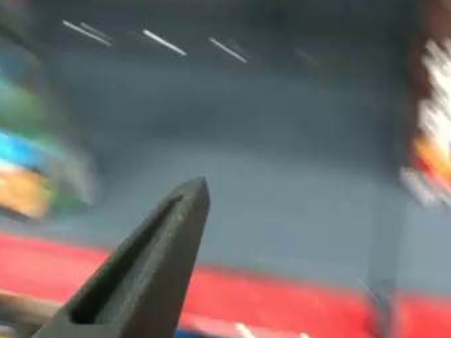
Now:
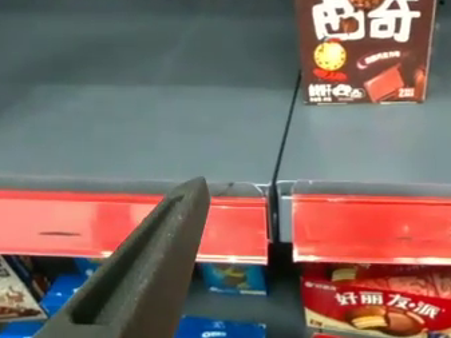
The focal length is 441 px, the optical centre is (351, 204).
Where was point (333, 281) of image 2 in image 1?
out of view
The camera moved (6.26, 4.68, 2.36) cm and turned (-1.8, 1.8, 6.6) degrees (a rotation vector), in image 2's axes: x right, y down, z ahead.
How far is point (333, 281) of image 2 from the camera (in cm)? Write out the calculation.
Same point in image 1: out of view, so can't triangulate
Depth by eye ~ 58.5 cm
